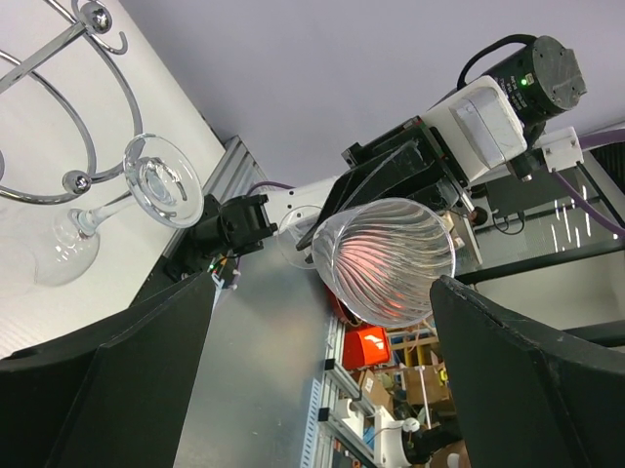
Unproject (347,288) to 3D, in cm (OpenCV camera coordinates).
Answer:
(1.5, 2.6, 18.8)

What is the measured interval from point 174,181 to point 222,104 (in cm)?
60.6

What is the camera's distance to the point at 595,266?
441.4cm

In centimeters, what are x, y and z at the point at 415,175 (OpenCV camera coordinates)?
(6.9, -4.2, 27.0)

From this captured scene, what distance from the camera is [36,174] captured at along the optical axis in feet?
1.451

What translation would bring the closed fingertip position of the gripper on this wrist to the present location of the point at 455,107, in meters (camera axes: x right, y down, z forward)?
(0.083, -0.096, 0.081)

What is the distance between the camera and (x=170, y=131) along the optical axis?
675 millimetres

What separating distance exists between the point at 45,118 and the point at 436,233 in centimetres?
51.2

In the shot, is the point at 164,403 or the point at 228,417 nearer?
the point at 164,403

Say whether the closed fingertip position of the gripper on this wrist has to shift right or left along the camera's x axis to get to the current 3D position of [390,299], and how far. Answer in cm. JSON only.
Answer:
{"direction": "right", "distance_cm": 3.4}

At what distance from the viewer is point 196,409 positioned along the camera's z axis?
54.8cm

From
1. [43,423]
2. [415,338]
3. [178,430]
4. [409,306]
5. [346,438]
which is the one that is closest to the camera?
[43,423]

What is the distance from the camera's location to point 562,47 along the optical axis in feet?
0.911

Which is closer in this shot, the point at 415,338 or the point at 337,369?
the point at 337,369

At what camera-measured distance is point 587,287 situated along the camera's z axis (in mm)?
4345

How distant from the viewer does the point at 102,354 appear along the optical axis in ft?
0.250

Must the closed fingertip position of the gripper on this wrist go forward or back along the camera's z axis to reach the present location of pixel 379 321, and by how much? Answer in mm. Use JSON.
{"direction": "forward", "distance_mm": 33}

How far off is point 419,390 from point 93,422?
333.9cm

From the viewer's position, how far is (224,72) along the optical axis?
0.771 metres

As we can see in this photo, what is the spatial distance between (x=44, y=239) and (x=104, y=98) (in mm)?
246

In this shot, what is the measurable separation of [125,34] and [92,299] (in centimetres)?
45.7

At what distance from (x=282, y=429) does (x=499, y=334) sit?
721mm

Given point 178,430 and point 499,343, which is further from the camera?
point 178,430

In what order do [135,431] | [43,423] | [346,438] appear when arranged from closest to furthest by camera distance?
[43,423]
[135,431]
[346,438]

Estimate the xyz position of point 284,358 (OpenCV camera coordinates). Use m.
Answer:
(-0.068, 0.257, 0.790)

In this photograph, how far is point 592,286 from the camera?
4.333m

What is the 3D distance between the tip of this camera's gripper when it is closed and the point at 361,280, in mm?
45
